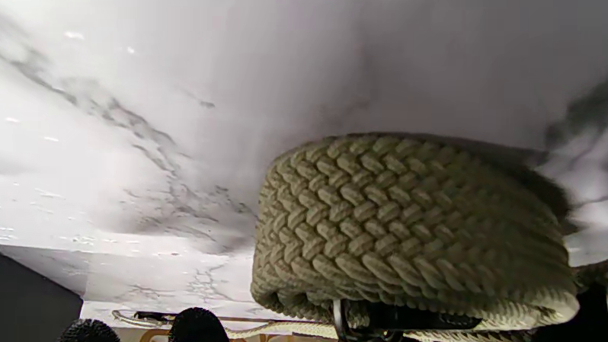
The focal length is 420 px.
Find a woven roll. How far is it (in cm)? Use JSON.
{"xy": [406, 225], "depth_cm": 7.0}
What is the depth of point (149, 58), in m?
0.07
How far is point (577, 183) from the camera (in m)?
0.11
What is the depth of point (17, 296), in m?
0.20
